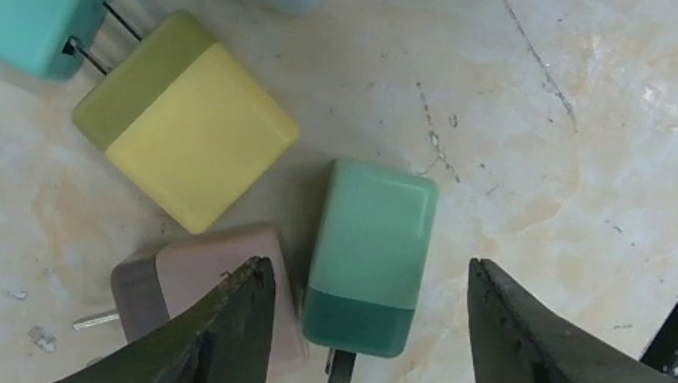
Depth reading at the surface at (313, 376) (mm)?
Around 200mm.
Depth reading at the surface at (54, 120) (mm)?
Around 189mm.
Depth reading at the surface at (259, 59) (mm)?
Around 188mm.
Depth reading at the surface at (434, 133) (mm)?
Around 192mm.
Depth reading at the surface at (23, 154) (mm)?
Around 190mm.
